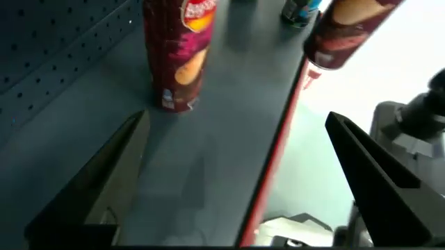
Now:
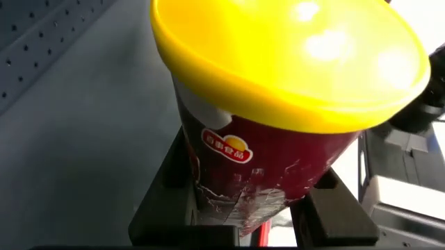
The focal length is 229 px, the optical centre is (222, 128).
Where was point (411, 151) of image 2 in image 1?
[416, 154]
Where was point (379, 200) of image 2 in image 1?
hidden
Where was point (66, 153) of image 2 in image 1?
[137, 95]
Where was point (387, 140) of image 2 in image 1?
[395, 141]
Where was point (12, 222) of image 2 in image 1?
[102, 131]
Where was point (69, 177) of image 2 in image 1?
[138, 111]
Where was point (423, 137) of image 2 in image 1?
[429, 143]
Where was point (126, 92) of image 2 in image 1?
hidden
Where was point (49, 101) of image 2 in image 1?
[128, 58]
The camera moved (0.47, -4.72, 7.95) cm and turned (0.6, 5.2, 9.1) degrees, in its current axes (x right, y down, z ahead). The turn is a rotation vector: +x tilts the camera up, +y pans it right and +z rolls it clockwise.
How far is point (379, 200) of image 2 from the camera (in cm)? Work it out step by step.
Same point in image 1: hidden, so can't triangulate
Depth by eye ~ 38.8 cm
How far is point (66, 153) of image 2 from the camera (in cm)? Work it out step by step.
Same point in image 1: (137, 95)
Lens distortion: small
Without the rotation = (137, 95) rotated by (-0.6, -5.2, -9.1) degrees = (108, 112)
Shift in x = 108 - 66 = 42 px
Pixels from centre = 108 - 222 = -114 px
Depth = (focal length * move right - pixels from centre * move ahead) / shift = (229 * 0.47 - (-114) * 7.95) / 42 = (107.63 - (-906.3)) / 42 = 1013.93 / 42 = 24.1 cm
